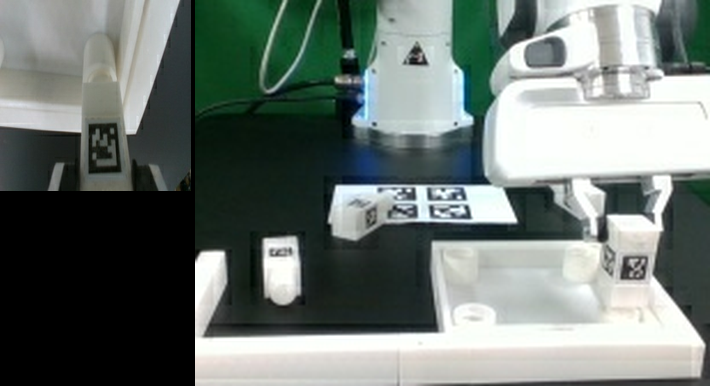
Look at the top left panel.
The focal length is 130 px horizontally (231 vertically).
Camera distance of the slab at (51, 89)?
I'd estimate 14.4 cm.

Camera distance of the point at (20, 138)?
I'd estimate 21.3 cm.

Camera distance of the point at (49, 150)?
I'd estimate 23.0 cm.

Camera distance of the point at (149, 13)?
I'd estimate 9.7 cm.

Camera distance of the point at (132, 8)?
I'd estimate 9.8 cm.

Camera distance of the point at (143, 63)?
I'd estimate 11.7 cm.

What's the camera depth reading for the point at (137, 159)?
I'd estimate 24.7 cm.

